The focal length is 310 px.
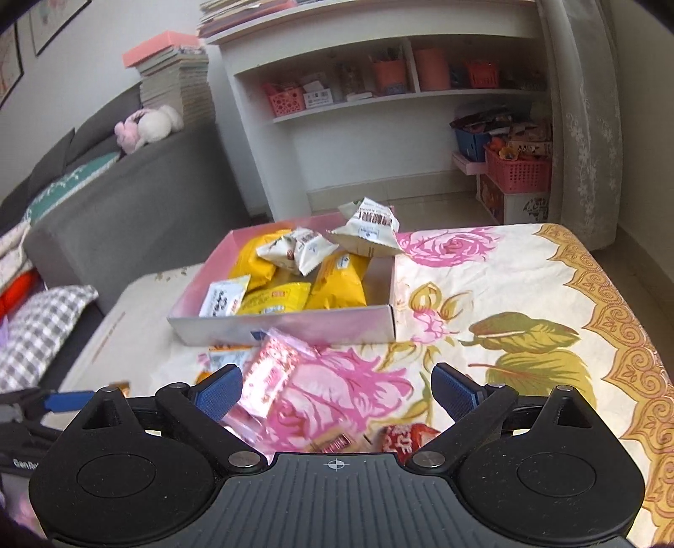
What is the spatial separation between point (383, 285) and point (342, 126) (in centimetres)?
95.9

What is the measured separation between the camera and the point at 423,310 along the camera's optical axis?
12.16 inches

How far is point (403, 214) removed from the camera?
115.0 centimetres

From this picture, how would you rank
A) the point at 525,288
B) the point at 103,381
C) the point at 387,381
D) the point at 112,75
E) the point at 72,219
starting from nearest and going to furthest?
the point at 387,381
the point at 525,288
the point at 103,381
the point at 72,219
the point at 112,75

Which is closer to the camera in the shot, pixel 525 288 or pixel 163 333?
pixel 525 288

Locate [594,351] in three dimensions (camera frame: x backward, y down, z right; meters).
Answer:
(-0.214, 0.055, 0.236)

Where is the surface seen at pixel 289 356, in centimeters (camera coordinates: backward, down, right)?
(-27.1, 5.7, -4.2)

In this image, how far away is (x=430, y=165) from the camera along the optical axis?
1.146 meters

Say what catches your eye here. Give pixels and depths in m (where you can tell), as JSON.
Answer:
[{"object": "white packet", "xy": [367, 228], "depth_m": 0.304}, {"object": "checked pillow", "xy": [38, 333]}, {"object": "pink-lined box", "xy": [295, 325], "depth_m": 0.287}, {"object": "pink clear packet", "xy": [274, 371]}]

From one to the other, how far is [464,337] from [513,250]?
16.4 cm

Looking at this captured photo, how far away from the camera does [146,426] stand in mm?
76

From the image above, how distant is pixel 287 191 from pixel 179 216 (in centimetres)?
36.8

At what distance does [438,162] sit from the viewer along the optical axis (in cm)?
112.8

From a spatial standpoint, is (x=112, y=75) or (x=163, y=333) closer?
(x=163, y=333)

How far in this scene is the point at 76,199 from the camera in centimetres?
46.5

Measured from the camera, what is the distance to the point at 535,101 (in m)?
0.768

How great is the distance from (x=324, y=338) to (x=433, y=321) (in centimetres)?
10.6

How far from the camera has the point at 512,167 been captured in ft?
2.403
